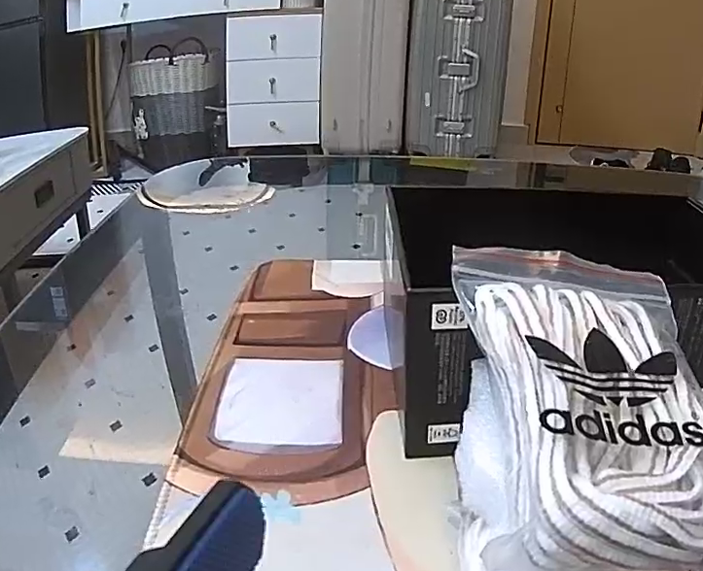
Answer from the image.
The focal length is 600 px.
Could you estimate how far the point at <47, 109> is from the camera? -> 6.7ft
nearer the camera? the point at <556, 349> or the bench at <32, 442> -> The point at <556, 349>
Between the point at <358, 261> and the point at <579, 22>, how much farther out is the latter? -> 6.2ft
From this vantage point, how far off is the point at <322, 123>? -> 6.9ft
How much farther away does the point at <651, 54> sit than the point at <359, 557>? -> 7.0ft
